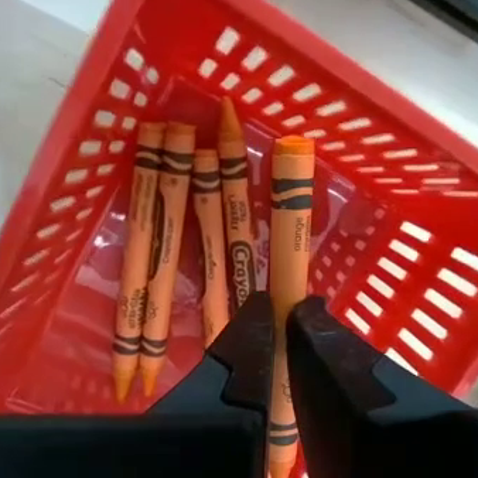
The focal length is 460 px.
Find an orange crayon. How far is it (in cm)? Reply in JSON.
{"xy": [180, 132], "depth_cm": 13.1}
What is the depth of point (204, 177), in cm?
13.8
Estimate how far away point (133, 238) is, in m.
0.139
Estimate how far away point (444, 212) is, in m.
0.137
